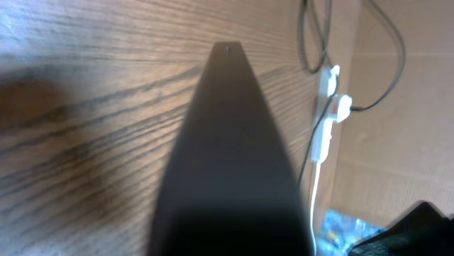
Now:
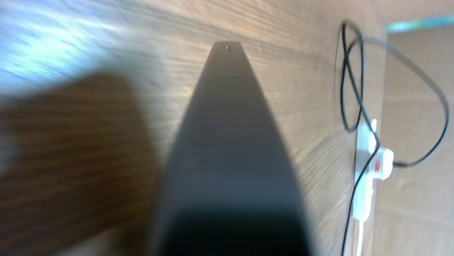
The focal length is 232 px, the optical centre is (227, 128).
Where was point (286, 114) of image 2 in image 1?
[229, 23]
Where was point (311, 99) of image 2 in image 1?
[262, 20]
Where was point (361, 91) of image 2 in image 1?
[326, 36]
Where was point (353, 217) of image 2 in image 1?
[311, 160]
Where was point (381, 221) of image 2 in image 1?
[341, 172]
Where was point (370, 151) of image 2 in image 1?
[328, 95]
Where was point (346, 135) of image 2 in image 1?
[306, 75]
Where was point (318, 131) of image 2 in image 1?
[270, 57]
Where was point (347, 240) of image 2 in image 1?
[304, 179]
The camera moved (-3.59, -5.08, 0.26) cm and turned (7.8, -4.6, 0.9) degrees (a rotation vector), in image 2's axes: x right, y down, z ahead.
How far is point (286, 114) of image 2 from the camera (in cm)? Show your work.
Match in image 1: (229, 23)
Lens distortion: small
With the camera's turn undone = (229, 23) rotated by (-7.8, 4.6, -0.9) degrees = (246, 59)
Parallax in y = 59 − 114 = -55 px
Pixels from centre = 59 − 128 = -69 px
Depth = (focal length × move down − pixels from centre × move ahead) ÷ parallax = (232 × (-5.08) − (-69) × 0.26) ÷ (-55) = (-1178.56 − (-17.94)) ÷ (-55) = -1160.62 ÷ (-55) = 21.1 cm
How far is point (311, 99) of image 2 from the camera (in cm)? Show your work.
Match in image 1: (262, 20)
Lens distortion: small
With the camera's turn undone = (262, 20) rotated by (-7.8, 4.6, -0.9) degrees = (278, 54)
Parallax in y = 54 − 99 = -45 px
Pixels from centre = 54 − 128 = -74 px
Depth = (focal length × move down − pixels from centre × move ahead) ÷ parallax = (232 × (-5.08) − (-74) × 0.26) ÷ (-45) = (-1178.56 − (-19.24)) ÷ (-45) = -1159.32 ÷ (-45) = 25.8 cm
